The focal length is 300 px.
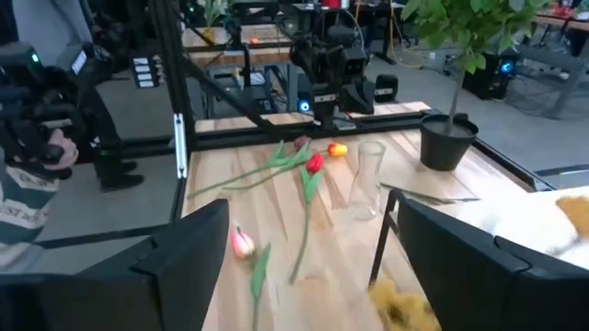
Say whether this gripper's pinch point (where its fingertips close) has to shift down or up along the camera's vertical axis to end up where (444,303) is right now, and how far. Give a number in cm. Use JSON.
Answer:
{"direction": "down", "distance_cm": 2.0}

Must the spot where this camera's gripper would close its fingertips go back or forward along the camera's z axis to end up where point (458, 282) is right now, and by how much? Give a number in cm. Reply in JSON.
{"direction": "back", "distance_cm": 3.3}

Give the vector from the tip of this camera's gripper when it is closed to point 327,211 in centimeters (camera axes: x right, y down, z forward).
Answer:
(5.5, 7.3, 47.2)

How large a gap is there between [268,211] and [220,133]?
32.7cm

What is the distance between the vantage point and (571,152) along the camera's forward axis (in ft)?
8.132

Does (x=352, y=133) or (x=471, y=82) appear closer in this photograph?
(x=352, y=133)

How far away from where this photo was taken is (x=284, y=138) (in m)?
0.803

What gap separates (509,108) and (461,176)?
3.305 m

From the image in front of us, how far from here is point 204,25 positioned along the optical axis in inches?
72.28

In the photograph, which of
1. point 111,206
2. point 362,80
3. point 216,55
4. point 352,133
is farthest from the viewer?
point 111,206

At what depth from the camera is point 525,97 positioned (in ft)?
10.765

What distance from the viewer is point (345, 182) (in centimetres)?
66.0

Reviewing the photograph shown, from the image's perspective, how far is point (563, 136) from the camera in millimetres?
2701

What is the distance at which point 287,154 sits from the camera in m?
0.754

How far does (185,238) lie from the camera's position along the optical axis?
0.073m

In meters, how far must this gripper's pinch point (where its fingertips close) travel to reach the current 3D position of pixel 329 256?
0.406

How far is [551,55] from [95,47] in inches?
152.60

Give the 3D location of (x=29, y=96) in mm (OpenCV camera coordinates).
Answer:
(-481, -123, 543)

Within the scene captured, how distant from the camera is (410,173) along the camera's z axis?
0.687 m

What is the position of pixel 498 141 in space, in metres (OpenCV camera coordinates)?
(1.824, -0.200, 2.648)

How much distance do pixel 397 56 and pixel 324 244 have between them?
16.189 ft

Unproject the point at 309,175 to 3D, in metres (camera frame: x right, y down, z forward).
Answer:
(0.036, 0.026, 0.669)

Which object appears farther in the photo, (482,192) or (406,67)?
(406,67)

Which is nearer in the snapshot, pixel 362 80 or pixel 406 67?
pixel 362 80

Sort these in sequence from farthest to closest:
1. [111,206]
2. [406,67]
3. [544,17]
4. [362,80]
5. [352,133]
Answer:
[406,67] → [544,17] → [111,206] → [352,133] → [362,80]

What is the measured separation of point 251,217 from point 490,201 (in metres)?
0.383

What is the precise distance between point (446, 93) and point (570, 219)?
12.190ft
